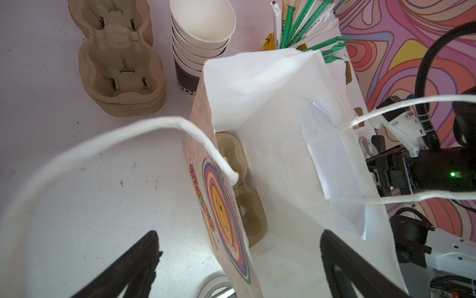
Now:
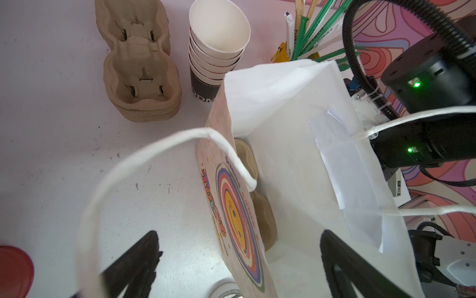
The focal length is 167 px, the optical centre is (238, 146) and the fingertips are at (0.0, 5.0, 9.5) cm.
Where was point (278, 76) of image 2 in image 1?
[262, 66]
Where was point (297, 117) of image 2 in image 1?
[284, 109]
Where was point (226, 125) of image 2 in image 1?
[207, 116]
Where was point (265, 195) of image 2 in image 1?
[254, 188]
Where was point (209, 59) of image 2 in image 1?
[193, 50]
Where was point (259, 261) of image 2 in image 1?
[244, 254]
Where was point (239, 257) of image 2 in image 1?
[227, 251]
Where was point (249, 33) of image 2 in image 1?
[234, 22]
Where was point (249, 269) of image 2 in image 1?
[237, 262]
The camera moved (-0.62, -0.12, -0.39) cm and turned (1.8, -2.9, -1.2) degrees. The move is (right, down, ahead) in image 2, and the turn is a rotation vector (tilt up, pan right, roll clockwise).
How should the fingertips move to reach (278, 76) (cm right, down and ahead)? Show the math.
In image 1: (262, 66)
Lens distortion: small
Without the rotation = (262, 66) rotated by (-1.8, 2.9, 1.2) degrees = (272, 72)
Parallax in x = 272 - 278 = -6 px, too small to triangulate
Depth ≈ 14.4 cm
Right of the camera ≈ 3.4 cm
Down from the camera ≈ -5.7 cm
Offset = (right, down, depth) - fingertips = (3.4, -5.7, 14.4) - (0.0, 5.0, 9.5) = (3.4, -10.7, 4.9) cm
Between the fingers? no
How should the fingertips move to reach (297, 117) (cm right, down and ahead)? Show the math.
In image 1: (284, 109)
Lens distortion: small
Without the rotation = (284, 109) rotated by (-1.8, 2.9, 1.2) degrees = (294, 115)
Parallax in x = 294 - 297 = -3 px, too small to triangulate
Depth ≈ 21.3 cm
Right of the camera ≈ 7.5 cm
Down from the camera ≈ -3.5 cm
Offset = (right, down, depth) - fingertips = (7.5, -3.5, 21.3) - (0.0, 5.0, 9.5) = (7.5, -8.5, 11.8) cm
Between the fingers? no
